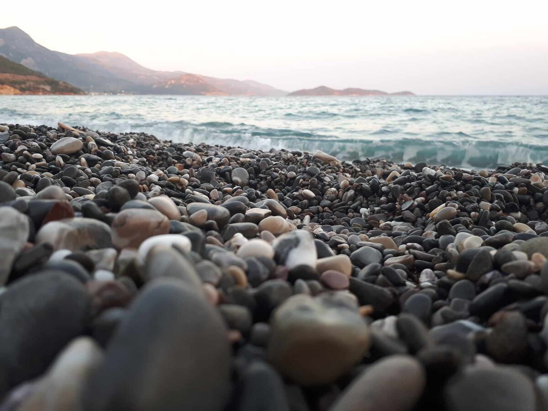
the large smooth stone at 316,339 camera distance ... 0.229 meters
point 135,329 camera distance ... 0.208 meters
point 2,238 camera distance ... 0.301 meters
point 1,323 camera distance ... 0.231 meters
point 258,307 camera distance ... 0.282 meters
